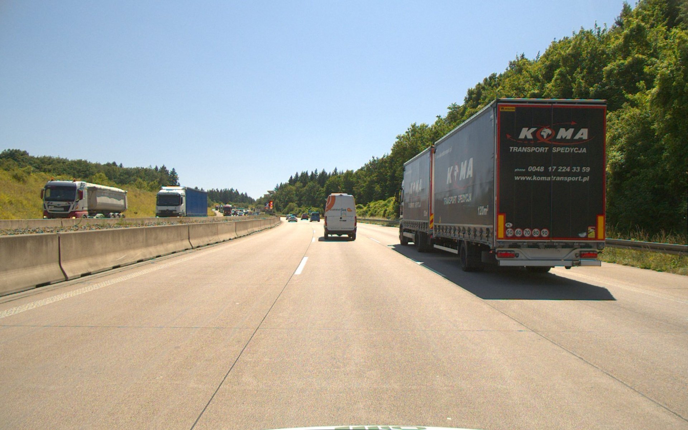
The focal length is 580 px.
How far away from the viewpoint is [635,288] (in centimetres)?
1285

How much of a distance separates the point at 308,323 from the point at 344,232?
24.8m

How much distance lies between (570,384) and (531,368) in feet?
2.05

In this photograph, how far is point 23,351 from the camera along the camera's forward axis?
6.47m

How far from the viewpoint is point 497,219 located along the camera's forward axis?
42.7 feet

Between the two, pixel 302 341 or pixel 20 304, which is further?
pixel 20 304

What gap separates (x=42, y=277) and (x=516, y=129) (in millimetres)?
10217

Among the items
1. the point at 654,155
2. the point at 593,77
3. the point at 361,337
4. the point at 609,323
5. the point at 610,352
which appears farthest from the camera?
the point at 593,77

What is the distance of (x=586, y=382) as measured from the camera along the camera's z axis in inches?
213

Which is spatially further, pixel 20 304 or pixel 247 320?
pixel 20 304

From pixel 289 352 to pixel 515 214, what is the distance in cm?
704

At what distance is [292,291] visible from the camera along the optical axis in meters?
11.9

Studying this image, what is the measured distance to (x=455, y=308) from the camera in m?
9.78

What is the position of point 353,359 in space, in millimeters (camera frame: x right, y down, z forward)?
(43, 1518, 6230)

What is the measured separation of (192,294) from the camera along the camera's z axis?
36.8 ft

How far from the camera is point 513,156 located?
1212 cm

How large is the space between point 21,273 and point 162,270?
4.92 meters

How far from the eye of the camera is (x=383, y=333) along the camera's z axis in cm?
763

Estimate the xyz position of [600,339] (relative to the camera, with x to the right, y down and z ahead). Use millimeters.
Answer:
(3219, 1575, 7443)

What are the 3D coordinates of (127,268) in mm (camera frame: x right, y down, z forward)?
(-6260, 1535, 16301)

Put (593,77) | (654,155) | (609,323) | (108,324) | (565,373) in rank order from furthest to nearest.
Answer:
(593,77), (654,155), (609,323), (108,324), (565,373)

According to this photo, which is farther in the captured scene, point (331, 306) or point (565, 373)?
point (331, 306)

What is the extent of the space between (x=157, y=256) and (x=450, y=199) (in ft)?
32.7
